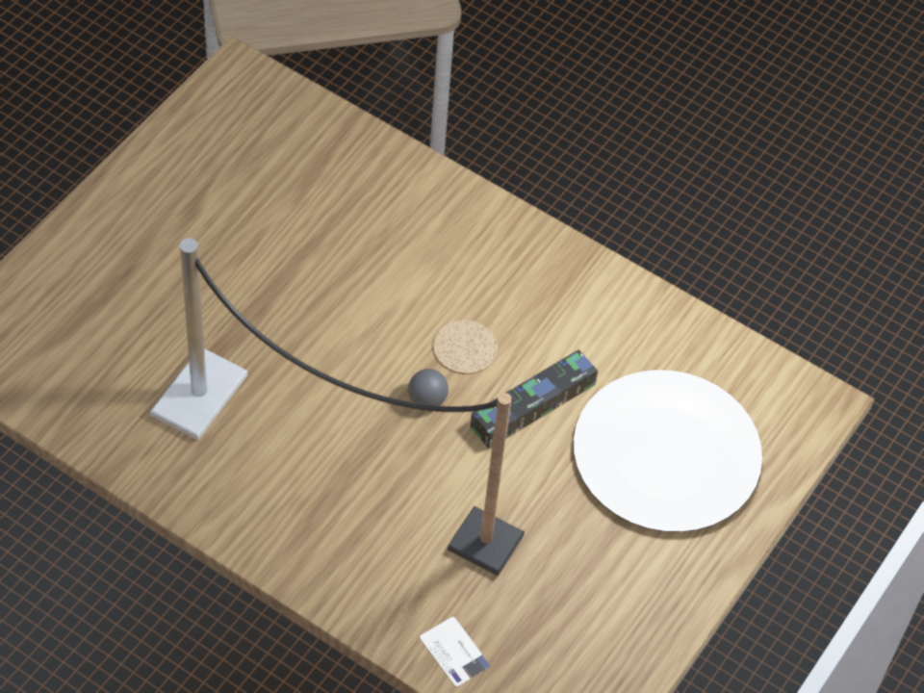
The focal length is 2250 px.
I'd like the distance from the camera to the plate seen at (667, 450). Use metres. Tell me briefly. 3.12 m, roughly.
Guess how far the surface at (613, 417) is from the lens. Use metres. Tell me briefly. Depth: 3.14 m.
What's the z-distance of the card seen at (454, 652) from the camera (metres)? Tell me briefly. About 2.93 m.
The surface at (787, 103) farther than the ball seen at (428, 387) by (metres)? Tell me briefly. Estimated 1.47 m.
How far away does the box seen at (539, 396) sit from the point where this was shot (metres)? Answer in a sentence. Its depth is about 3.12 m.
